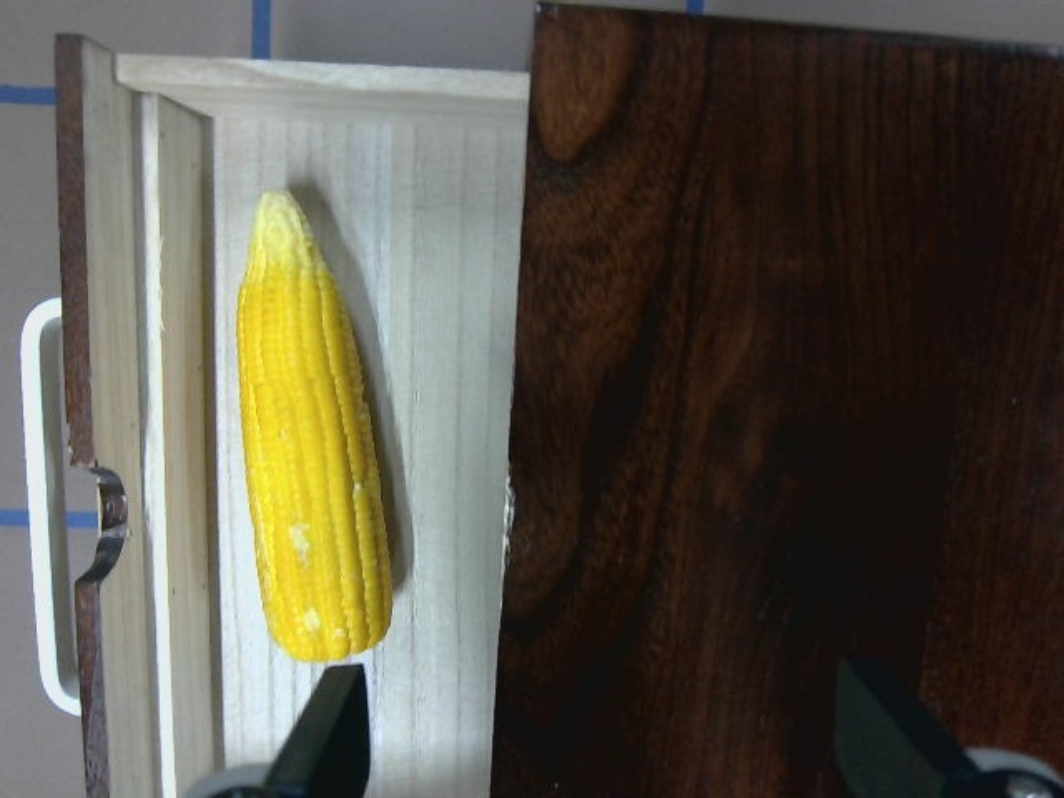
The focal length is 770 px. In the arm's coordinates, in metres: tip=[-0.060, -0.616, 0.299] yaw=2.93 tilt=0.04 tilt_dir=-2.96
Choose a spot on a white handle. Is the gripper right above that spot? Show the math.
White handle: at (42, 331)
Going straight down, the gripper lands at: (564, 550)
Offset right in the image ≈ -0.190 m
Offset up in the image ≈ 0.076 m
Image right, in the arm's axes = (cos(yaw), sin(yaw)) = (cos(2.93), sin(2.93)) = (-0.978, 0.210)
Image up, in the arm's axes = (-sin(yaw), cos(yaw)) = (-0.210, -0.978)
Move = offset right × image right + offset up × image up = -0.190 × (-0.978, 0.210) + 0.076 × (-0.210, -0.978) = (0.170, -0.114) m
New position = tip + move = (-0.060, -0.616) + (0.170, -0.114) = (0.110, -0.730) m
Length of the move = √(0.170² + (-0.114)²) = 0.205 m
Lined up (within 0.02 m)? 0.205 ≥ 0.02, so no
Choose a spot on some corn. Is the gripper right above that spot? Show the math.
Corn: at (305, 414)
Going straight down, the gripper lands at: (564, 550)
Offset right in the image ≈ -0.093 m
Offset up in the image ≈ 0.042 m
Image right, in the arm's axes = (cos(yaw), sin(yaw)) = (cos(2.93), sin(2.93)) = (-0.978, 0.210)
Image up, in the arm's axes = (-sin(yaw), cos(yaw)) = (-0.210, -0.978)
Move = offset right × image right + offset up × image up = -0.093 × (-0.978, 0.210) + 0.042 × (-0.210, -0.978) = (0.082, -0.061) m
New position = tip + move = (-0.060, -0.616) + (0.082, -0.061) = (0.022, -0.677) m
Length of the move = √(0.082² + (-0.061)²) = 0.102 m
Lined up (within 0.02 m)? 0.102 ≥ 0.02, so no
